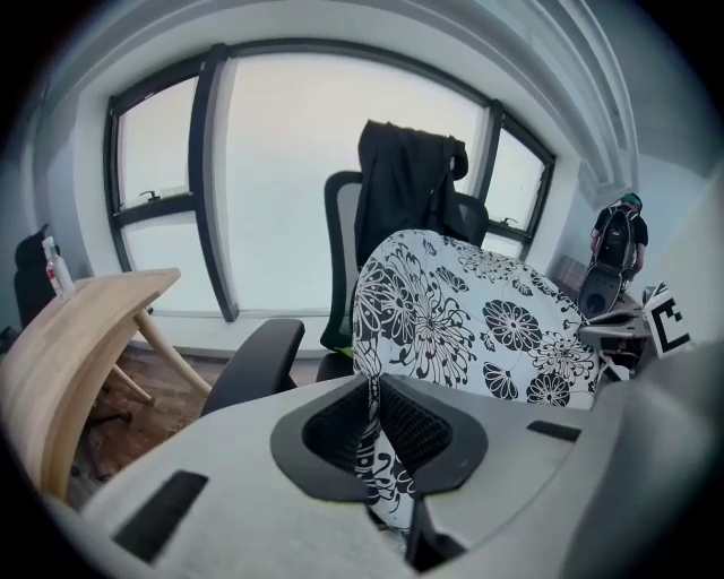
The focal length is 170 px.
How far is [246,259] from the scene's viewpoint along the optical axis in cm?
90.5

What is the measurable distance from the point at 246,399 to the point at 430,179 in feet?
1.969

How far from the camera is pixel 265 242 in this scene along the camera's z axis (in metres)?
0.882

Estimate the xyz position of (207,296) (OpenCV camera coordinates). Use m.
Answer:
(-1.082, 0.049, 0.920)

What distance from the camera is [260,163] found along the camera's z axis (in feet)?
2.184

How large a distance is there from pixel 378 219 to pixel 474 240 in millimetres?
324

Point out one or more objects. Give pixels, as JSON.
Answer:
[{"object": "cushion", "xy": [475, 317]}]

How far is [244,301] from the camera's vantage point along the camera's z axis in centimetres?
104.8

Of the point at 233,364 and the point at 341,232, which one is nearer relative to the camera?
the point at 233,364

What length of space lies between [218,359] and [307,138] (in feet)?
4.396

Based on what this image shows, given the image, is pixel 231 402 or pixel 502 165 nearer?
pixel 231 402

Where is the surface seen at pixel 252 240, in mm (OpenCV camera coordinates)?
(-652, -285, 859)

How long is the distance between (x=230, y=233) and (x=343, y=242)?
32.61 inches

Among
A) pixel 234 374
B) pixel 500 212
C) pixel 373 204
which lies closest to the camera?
pixel 234 374

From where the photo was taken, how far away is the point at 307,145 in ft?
2.201

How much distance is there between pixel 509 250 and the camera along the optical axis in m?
1.278

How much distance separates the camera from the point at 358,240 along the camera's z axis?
427 millimetres

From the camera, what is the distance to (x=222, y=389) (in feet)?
0.486
